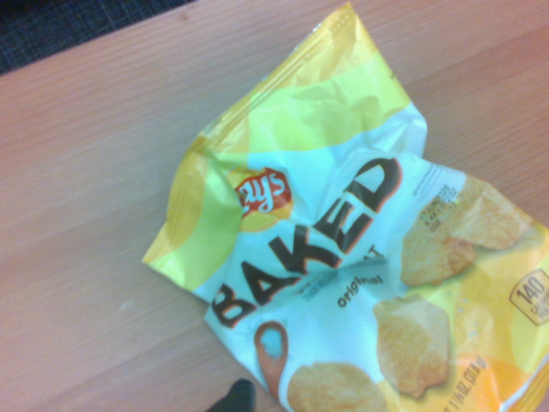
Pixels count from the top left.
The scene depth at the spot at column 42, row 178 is 27.2 centimetres.
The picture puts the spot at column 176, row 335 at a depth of 26.7 centimetres.
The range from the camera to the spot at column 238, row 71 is 29.4 centimetres.
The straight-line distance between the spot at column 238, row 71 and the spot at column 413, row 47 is 10.3 centimetres.
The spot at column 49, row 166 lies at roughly 27.3 centimetres from the camera.
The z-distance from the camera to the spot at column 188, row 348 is 26.7 centimetres.
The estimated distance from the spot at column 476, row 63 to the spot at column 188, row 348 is 22.9 centimetres.
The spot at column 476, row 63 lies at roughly 30.9 centimetres from the camera.
